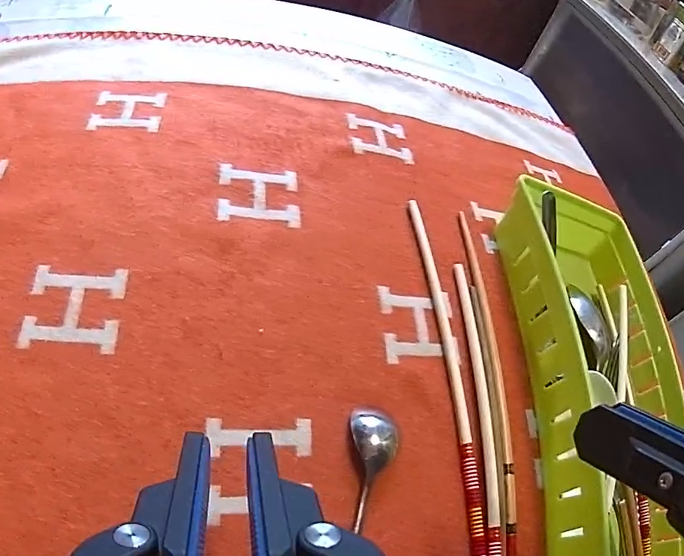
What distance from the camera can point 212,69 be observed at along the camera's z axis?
1.034 feet

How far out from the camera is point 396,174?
0.31 metres

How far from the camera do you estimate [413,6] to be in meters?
0.86

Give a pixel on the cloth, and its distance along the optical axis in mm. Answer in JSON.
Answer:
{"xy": [92, 209], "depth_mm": 215}

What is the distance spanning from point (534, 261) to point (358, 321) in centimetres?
11.8

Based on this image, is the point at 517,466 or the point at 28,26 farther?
the point at 28,26

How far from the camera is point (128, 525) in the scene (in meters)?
0.07

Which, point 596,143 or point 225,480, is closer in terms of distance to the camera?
point 225,480

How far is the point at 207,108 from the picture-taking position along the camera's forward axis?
0.29 metres

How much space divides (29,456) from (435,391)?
19.1 cm

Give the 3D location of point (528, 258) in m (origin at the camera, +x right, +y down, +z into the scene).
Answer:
(0.117, -0.013, 0.270)

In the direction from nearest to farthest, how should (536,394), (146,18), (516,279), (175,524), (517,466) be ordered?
(175,524), (517,466), (536,394), (516,279), (146,18)

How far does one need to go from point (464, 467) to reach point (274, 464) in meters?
0.14

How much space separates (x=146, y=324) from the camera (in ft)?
0.63

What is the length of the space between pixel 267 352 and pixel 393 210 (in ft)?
0.42

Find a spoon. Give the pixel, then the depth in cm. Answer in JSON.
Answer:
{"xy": [374, 442], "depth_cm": 19.4}

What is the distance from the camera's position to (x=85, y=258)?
0.653ft

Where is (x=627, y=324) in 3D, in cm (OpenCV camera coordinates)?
(19.5, 2.5, 26.7)

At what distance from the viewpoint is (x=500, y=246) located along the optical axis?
305 mm
